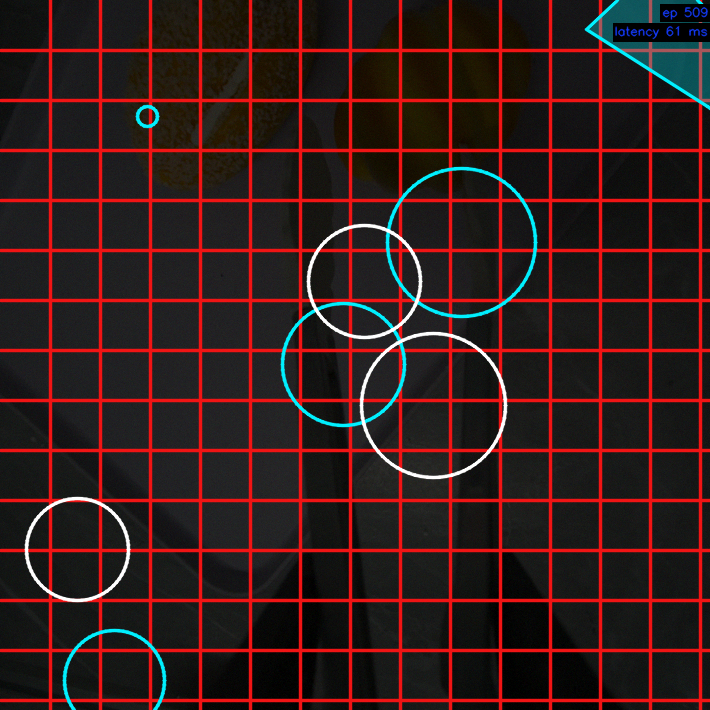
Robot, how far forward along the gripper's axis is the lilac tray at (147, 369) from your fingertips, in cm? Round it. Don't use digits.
Fifteen centimetres
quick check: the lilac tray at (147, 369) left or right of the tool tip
Left
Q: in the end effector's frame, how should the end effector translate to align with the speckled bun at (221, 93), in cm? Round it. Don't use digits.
Left by eight centimetres; up by ten centimetres
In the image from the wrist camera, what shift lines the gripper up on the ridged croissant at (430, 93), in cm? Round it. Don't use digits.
Right by one centimetre; up by ten centimetres
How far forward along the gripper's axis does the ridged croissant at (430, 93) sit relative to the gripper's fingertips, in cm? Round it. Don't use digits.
Eleven centimetres
